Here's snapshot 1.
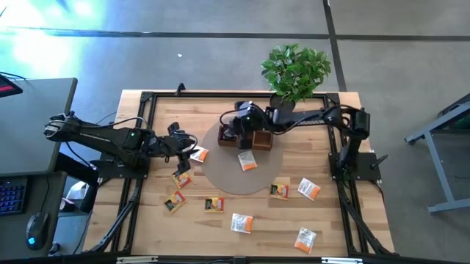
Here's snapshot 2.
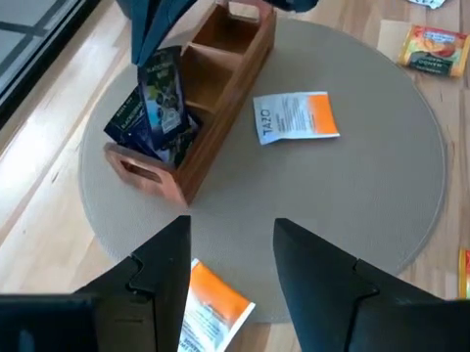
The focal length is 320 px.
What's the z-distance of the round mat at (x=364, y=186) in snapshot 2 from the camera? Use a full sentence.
As far as I can tell, the round mat at (x=364, y=186) in snapshot 2 is 0.309 metres from the camera.

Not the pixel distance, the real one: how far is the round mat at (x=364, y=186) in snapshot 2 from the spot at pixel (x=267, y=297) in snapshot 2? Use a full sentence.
The estimated distance from the spot at pixel (x=267, y=297) in snapshot 2 to the round mat at (x=364, y=186) in snapshot 2 is 0.139 metres.

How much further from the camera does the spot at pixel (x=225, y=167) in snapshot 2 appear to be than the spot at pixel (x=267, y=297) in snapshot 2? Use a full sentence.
The distance from the camera to the spot at pixel (x=225, y=167) in snapshot 2 exceeds that to the spot at pixel (x=267, y=297) in snapshot 2 by 0.062 metres.

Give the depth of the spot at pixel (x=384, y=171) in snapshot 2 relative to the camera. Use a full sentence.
In camera coordinates, the spot at pixel (x=384, y=171) in snapshot 2 has a depth of 0.316 metres.

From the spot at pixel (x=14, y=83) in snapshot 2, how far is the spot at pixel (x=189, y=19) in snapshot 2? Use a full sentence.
The estimated distance from the spot at pixel (x=189, y=19) in snapshot 2 to the spot at pixel (x=14, y=83) in snapshot 2 is 0.249 metres.

